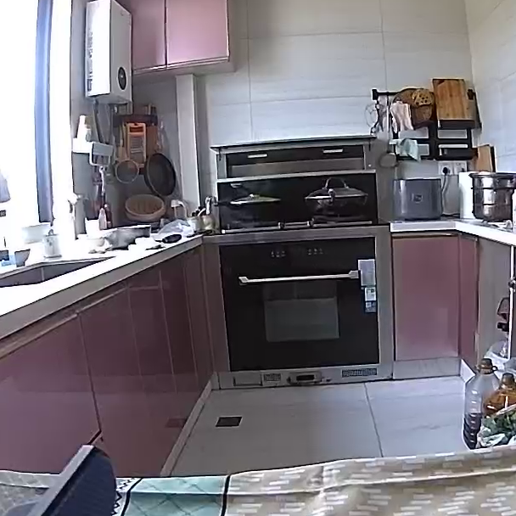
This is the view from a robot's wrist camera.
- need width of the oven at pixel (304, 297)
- 0.83 m
